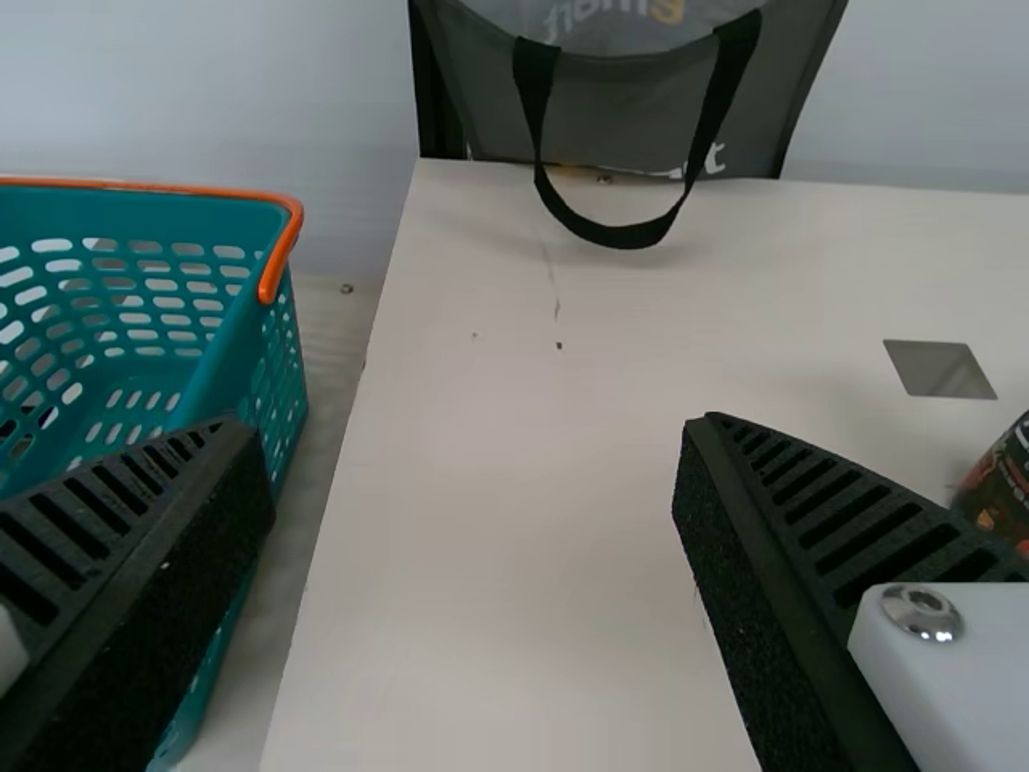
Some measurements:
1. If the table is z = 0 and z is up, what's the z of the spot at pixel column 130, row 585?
It's 234 mm up.
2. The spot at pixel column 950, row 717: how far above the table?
It's 251 mm up.
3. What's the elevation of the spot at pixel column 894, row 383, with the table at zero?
Its height is 0 mm.
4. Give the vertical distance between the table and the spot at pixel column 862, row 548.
It's 235 mm up.
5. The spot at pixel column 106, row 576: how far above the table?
It's 234 mm up.
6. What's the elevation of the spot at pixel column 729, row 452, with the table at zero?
Its height is 224 mm.
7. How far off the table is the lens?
The camera is at 311 mm.
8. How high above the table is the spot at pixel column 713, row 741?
Its height is 0 mm.
